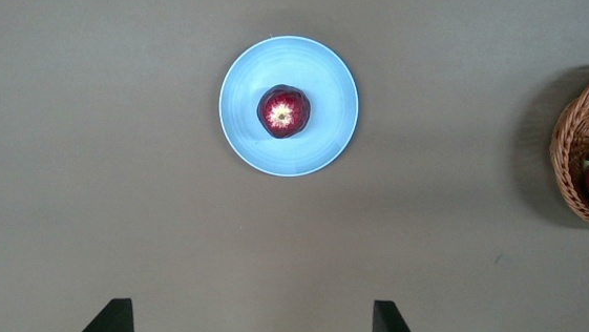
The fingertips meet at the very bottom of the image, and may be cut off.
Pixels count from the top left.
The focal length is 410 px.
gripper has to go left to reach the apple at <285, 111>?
no

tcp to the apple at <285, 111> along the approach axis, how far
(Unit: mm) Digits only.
369

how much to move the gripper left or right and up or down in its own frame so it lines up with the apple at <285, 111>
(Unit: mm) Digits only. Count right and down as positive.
18, -105

